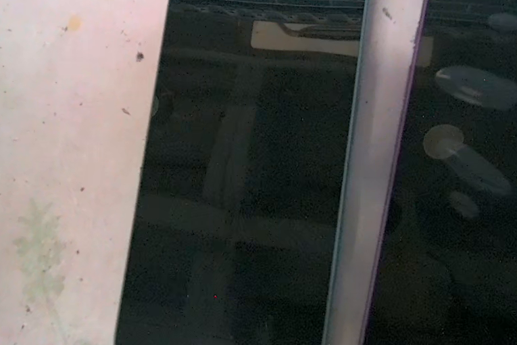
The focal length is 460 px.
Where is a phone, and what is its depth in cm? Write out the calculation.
Position in the image: (221, 325)
Opposite edges: (144, 154), (343, 182)
Size in pixels = √((343 − 144)² + (182 − 154)²) = 201 px
True size ≈ 7.0 cm
Distance from the camera = focal length × true size / size in pixels = 460 × 7.0 / 201 = 16.0 cm
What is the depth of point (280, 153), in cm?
15.1
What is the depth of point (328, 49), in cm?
15.1
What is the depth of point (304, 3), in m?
0.155
